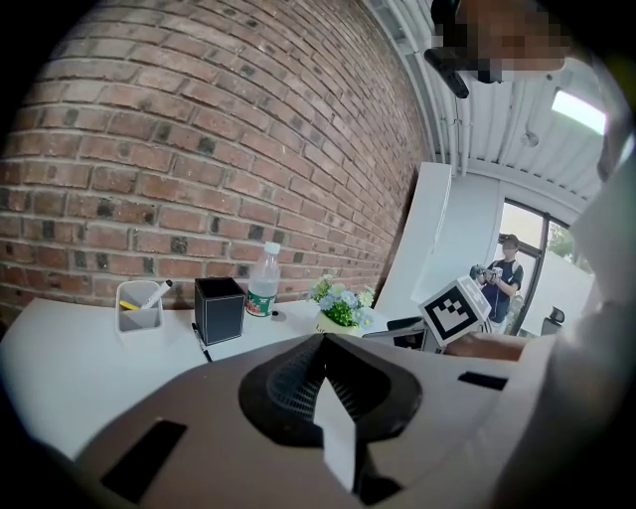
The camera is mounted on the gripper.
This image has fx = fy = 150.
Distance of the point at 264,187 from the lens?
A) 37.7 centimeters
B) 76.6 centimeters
A) 37.7 centimeters
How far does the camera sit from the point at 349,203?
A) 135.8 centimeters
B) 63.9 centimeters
B) 63.9 centimeters
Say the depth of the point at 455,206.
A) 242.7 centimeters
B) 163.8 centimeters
B) 163.8 centimeters
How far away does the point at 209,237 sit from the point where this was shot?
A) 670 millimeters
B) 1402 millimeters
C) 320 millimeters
C) 320 millimeters
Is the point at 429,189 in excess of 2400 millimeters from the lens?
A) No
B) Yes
A) No
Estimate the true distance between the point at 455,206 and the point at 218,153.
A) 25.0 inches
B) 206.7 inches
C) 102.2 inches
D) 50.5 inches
C) 102.2 inches
